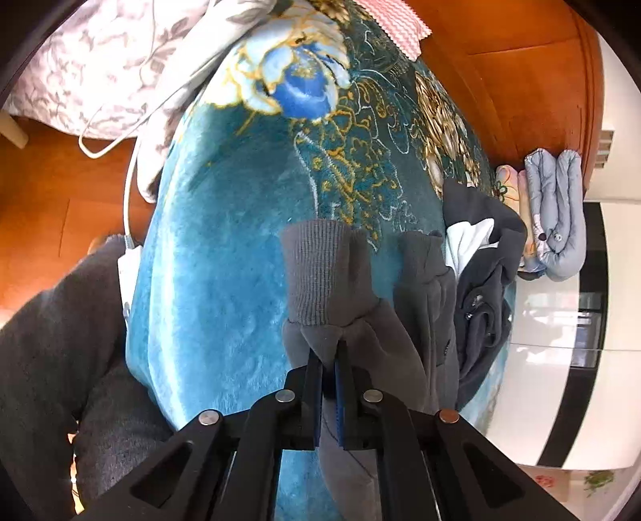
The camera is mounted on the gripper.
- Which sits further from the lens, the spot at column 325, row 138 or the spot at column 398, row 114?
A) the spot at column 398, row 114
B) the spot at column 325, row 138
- A
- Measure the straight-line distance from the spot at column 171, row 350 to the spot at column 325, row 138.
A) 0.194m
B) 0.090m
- A
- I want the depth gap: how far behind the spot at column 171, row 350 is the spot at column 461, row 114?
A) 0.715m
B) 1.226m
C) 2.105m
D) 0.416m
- D
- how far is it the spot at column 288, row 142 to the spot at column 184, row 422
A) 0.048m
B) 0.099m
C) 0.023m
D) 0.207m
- D
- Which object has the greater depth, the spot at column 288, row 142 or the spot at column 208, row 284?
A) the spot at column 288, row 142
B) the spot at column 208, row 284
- A
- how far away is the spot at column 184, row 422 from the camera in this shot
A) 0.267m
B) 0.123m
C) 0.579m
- B
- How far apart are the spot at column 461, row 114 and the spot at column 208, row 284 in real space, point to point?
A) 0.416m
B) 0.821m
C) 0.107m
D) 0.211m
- B
